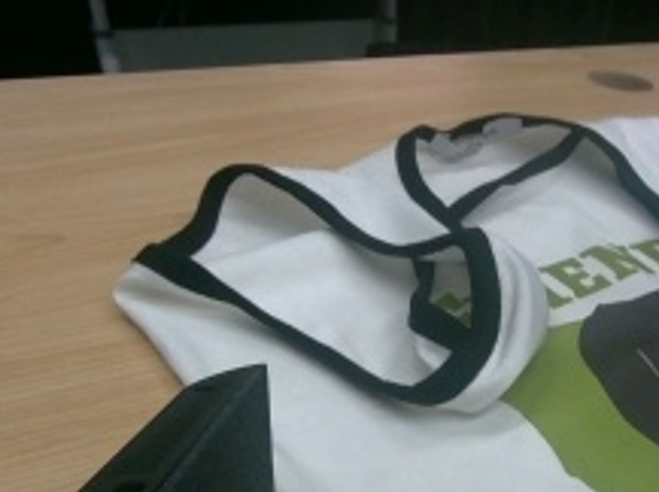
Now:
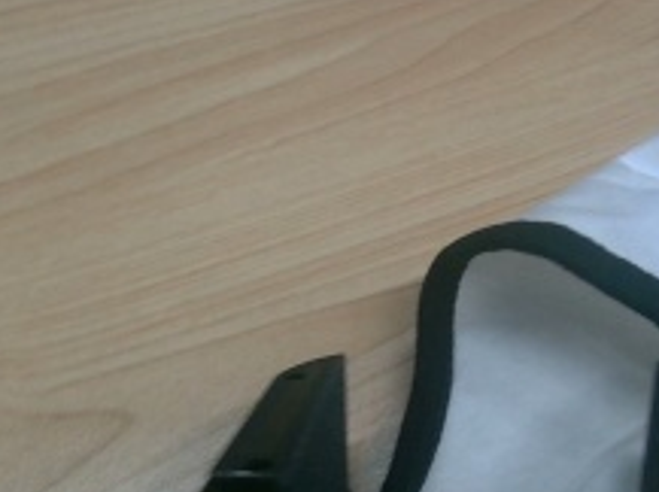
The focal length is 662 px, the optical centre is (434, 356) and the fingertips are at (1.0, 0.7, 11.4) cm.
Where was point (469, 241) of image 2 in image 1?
[229, 170]
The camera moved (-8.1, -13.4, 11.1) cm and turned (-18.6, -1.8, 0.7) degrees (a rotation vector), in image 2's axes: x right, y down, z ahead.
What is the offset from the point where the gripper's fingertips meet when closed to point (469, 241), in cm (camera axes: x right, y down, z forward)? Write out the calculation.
In image 1: (229, 170)
Lens distortion: small
With the camera's turn undone = (229, 170) rotated by (18.6, 1.8, -0.7) degrees = (216, -89)
Shift in y = -89 − 241 = -330 px
Pixels from centre = -89 − 356 = -445 px
Depth = (focal length × move down − pixels from centre × move ahead) / shift = (662 × (-13.4) − (-445) × 11.1) / (-330) = (-8870.8 − (-4939.5)) / (-330) = -3931.3 / (-330) = 11.9 cm
Right of the camera = (x − centre x) × depth / focal length = (469 − 434) × 11.9 / 662 = 0.6 cm
Down from the camera = (y − centre y) × depth / focal length = (241 − 356) × 11.9 / 662 = -2.1 cm
Offset = (right, down, depth) − fingertips = (0.6, -2.1, 11.9) − (1.0, 0.7, 11.4) = (-0.4, -2.8, 0.5) cm
Would closing now pinch that exact spot? no
